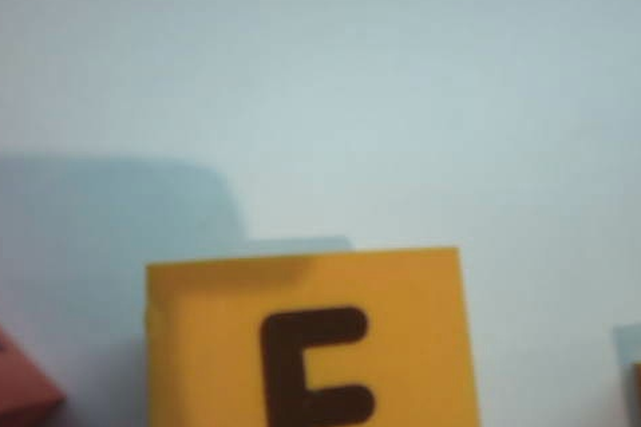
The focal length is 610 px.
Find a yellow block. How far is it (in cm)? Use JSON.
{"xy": [315, 424], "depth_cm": 8.9}
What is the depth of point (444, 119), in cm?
17.1
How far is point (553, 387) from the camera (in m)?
0.165
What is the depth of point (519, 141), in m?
0.174
